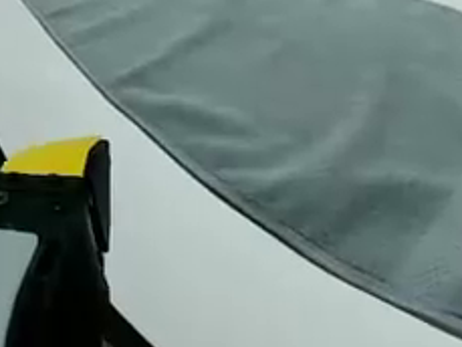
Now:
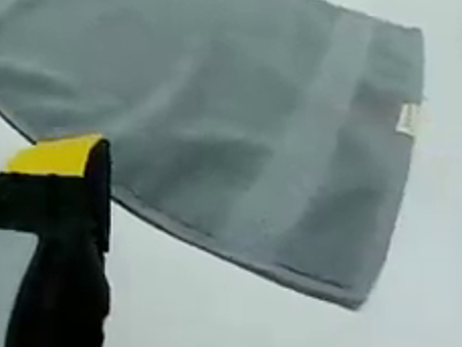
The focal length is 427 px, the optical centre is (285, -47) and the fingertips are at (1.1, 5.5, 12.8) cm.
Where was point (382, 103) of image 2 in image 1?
out of view
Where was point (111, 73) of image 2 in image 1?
[287, 110]
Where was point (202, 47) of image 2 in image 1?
[378, 81]
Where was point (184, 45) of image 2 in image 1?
[359, 79]
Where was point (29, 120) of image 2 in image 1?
[198, 159]
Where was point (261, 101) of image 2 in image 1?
[440, 138]
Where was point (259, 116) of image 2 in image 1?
[438, 153]
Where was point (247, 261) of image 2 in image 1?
[416, 308]
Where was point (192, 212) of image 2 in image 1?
[367, 258]
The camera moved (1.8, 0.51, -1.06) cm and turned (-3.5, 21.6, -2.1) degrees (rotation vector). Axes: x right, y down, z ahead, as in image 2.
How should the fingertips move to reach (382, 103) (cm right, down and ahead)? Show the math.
Match in image 1: out of view, so can't triangulate
Depth ≈ 34.7 cm
Right of the camera ≈ 8.4 cm
Down from the camera ≈ 13.1 cm
From the fingertips = (right, down, depth) − fingertips = (8.4, 13.1, 34.7) − (1.1, 5.5, 12.8) = (7.3, 7.6, 21.9) cm
Between the fingers? no
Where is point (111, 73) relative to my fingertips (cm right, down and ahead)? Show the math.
Match in image 1: (287, 110)
Lens distortion: too large to triangulate
Depth ≈ 31.3 cm
Right of the camera ≈ -13.9 cm
Down from the camera ≈ 9.7 cm
From the fingertips = (right, down, depth) − fingertips = (-13.9, 9.7, 31.3) − (1.1, 5.5, 12.8) = (-15.0, 4.2, 18.5) cm
Between the fingers? no
